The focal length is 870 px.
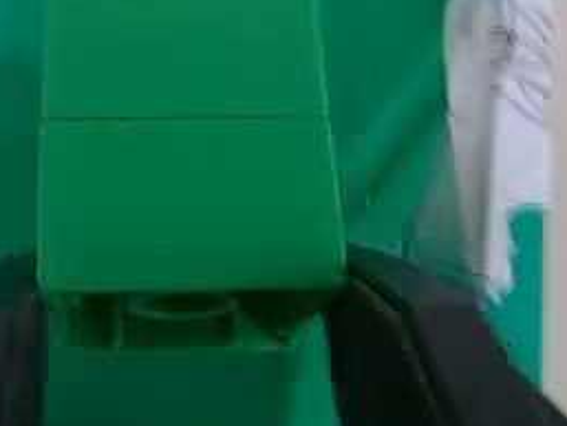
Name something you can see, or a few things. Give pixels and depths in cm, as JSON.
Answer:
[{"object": "green block", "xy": [182, 148], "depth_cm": 9.5}]

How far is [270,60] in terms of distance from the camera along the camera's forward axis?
0.336 feet

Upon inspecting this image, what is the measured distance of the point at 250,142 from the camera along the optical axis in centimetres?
9.7

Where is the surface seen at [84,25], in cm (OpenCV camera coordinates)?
(-2.3, -2.2, 10.0)

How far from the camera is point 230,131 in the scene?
0.319 ft

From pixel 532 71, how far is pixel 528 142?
0.043ft

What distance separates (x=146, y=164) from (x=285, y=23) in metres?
0.026

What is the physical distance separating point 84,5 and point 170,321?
3.9 cm

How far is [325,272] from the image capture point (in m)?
0.091

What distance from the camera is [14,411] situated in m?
0.064

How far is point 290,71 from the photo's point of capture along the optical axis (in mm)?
102

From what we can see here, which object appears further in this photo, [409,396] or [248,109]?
[248,109]

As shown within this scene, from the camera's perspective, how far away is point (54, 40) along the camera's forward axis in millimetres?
98

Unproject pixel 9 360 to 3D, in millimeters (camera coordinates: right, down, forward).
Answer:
(-22, 12, 68)

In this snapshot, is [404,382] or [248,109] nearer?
[404,382]

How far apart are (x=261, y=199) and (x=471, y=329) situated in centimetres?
2.8

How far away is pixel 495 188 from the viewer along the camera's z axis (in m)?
0.130
